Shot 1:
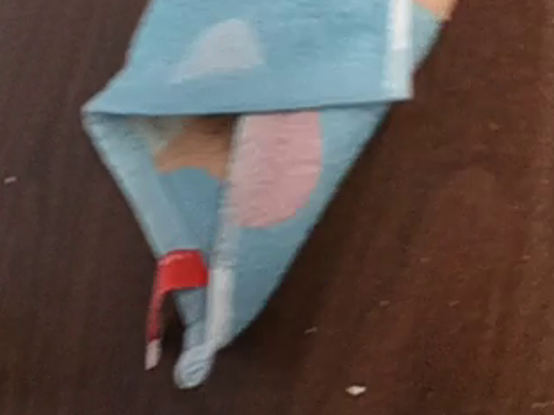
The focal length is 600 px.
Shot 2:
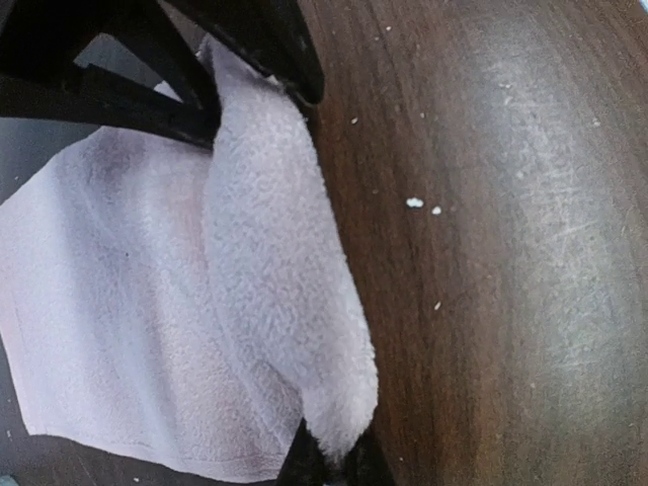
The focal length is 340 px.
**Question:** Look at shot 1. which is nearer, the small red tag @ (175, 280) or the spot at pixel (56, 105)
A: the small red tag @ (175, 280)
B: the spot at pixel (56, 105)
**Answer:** A

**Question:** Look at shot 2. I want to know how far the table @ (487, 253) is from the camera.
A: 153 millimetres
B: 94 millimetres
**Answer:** B

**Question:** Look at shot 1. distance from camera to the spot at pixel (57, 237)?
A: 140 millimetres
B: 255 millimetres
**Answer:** B

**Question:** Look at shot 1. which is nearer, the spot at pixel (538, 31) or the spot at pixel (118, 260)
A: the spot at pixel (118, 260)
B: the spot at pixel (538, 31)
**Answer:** B

